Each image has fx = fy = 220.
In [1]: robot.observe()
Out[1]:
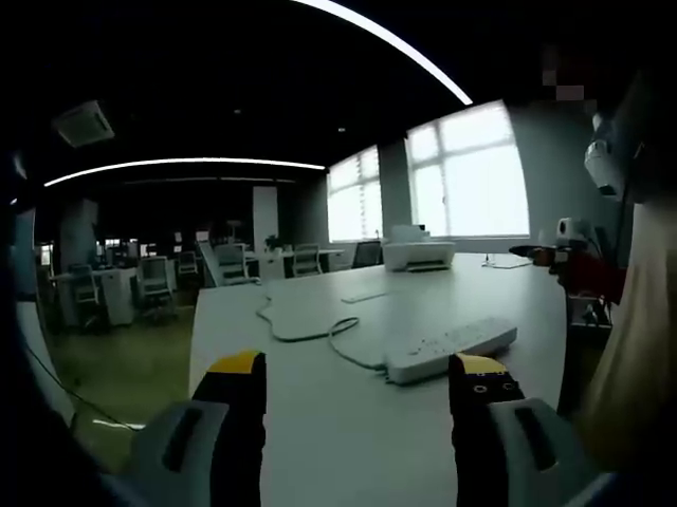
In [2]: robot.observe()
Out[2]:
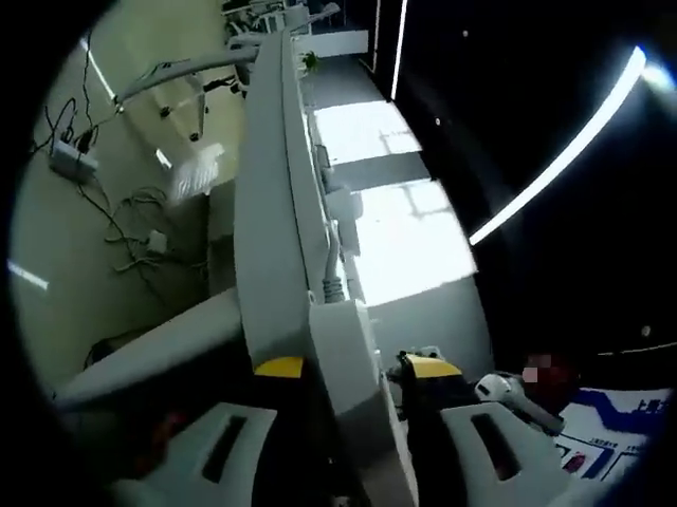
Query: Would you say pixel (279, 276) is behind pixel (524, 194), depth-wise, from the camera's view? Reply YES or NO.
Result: NO
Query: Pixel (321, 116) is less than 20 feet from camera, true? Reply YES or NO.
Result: YES
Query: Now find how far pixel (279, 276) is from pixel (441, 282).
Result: Approximately 10.2 feet
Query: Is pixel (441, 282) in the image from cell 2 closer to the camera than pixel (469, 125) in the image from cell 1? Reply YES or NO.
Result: NO
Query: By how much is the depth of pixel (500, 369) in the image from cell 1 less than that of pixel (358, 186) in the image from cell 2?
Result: 11.0 feet
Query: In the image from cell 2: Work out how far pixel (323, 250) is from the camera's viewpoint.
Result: Approximately 0.6 feet
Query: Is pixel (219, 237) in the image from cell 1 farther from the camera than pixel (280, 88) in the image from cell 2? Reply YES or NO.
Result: YES
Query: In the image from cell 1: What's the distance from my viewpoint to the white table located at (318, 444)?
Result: Approximately 0.5 feet
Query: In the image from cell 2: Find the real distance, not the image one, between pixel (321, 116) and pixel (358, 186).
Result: Approximately 6.6 feet
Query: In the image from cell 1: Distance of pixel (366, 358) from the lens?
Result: Approximately 1.1 feet
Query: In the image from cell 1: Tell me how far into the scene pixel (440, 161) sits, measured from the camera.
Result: Approximately 9.1 feet
